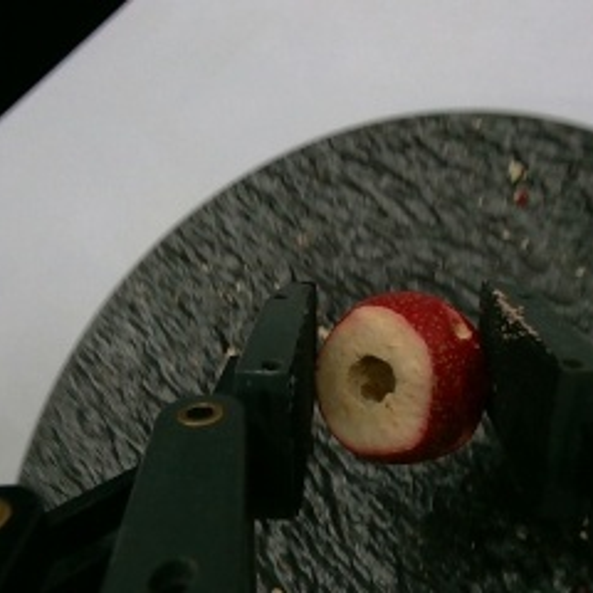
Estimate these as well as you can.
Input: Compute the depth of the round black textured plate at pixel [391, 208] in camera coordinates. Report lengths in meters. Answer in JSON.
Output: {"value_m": 0.178}
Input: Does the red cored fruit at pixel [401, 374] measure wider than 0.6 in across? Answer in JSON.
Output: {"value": true}
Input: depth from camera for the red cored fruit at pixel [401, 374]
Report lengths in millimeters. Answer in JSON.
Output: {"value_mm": 85}
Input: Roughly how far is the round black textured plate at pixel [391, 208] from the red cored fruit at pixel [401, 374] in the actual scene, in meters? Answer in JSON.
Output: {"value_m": 0.102}
